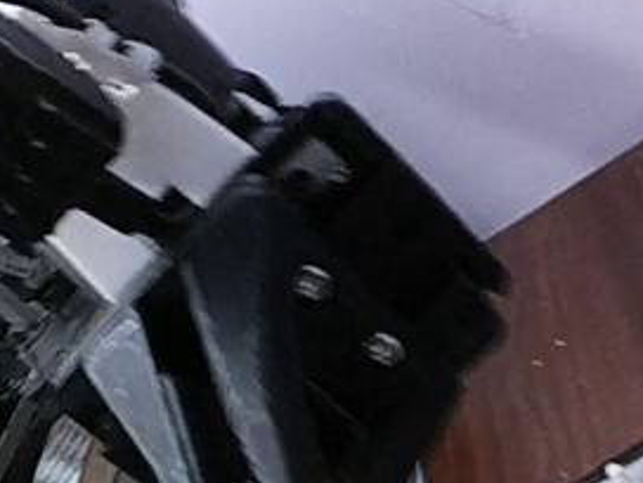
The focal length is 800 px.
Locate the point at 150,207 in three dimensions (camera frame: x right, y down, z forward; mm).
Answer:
(-40, -8, 184)

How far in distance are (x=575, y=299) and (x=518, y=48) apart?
0.25m

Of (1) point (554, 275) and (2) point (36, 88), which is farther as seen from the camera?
(1) point (554, 275)

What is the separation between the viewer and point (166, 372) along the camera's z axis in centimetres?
14.9

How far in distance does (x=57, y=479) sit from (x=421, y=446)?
0.90 metres

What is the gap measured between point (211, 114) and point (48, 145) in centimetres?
4.8

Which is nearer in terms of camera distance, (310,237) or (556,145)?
(310,237)

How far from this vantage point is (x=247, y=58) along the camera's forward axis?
2.427 ft

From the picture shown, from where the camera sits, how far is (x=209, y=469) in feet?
0.42

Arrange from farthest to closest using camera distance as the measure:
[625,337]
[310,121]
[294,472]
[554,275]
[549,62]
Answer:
[549,62]
[554,275]
[625,337]
[310,121]
[294,472]

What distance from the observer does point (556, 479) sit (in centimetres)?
46.0

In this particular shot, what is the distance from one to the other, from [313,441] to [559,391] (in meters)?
0.43

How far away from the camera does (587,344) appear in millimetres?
532

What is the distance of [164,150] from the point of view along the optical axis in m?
0.18

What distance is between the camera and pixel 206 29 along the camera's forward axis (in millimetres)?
728

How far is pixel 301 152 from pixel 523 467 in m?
0.38

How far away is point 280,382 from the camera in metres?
0.13

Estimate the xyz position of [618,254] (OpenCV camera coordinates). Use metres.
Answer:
(0.225, 0.007, 0.583)

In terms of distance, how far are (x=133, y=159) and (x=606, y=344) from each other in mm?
421

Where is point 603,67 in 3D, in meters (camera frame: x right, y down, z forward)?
(0.259, -0.166, 0.706)

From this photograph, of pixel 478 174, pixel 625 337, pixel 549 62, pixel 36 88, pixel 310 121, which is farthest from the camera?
pixel 478 174

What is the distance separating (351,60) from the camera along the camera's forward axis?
73.2 centimetres

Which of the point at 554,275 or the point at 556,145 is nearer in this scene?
the point at 554,275
